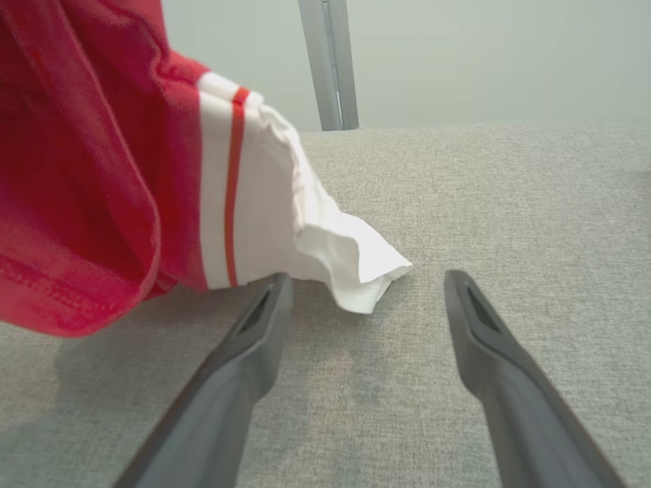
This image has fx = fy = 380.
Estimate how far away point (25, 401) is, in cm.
17.5
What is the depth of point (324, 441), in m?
0.148
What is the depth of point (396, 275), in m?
0.199
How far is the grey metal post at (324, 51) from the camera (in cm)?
61.0
